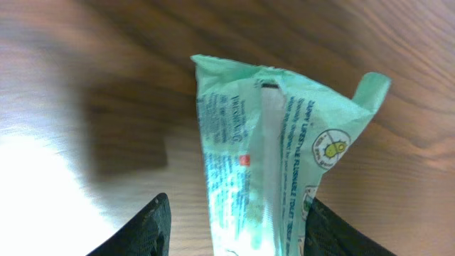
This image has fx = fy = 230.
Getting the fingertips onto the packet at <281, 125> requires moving 2.2 centimetres to the right, 3.5 centimetres up and 0.9 centimetres forward.
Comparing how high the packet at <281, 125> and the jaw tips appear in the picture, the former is higher.
